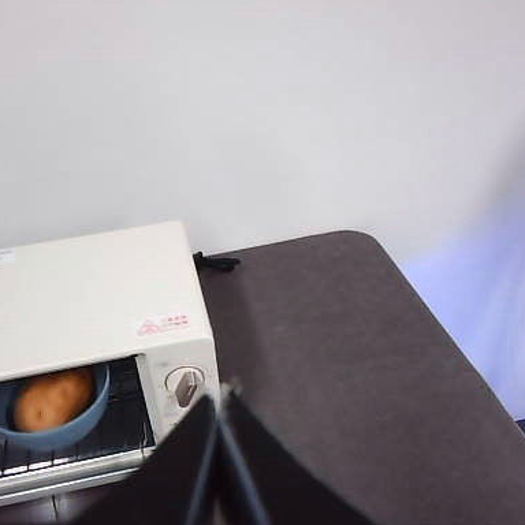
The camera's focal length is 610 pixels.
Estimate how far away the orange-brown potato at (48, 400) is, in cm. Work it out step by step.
Actual size ≈ 7.1 cm
Opposite edges: (14, 408), (90, 392)
Size in the image = √((90 − 14)² + (408 − 392)²) = 78 px
Depth = focal length × actual size ÷ size in the image = 610 × 7.1 ÷ 78 = 55.5 cm
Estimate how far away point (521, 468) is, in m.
0.66
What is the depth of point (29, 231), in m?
0.91
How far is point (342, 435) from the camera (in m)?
0.71
